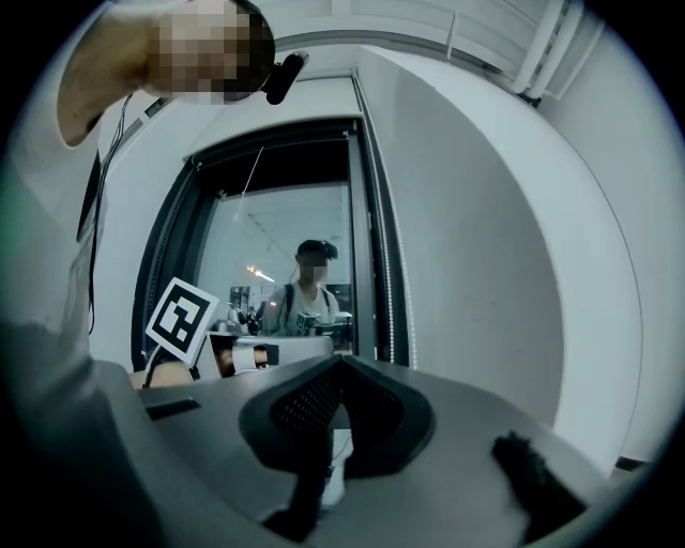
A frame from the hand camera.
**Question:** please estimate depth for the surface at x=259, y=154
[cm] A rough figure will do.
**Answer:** ~47 cm

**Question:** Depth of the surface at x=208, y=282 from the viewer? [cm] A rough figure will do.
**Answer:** ~55 cm

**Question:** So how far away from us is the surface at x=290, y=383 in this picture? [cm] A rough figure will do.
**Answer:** ~6 cm

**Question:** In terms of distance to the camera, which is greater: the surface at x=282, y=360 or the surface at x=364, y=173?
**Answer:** the surface at x=364, y=173

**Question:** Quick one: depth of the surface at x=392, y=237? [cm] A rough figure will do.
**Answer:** ~30 cm

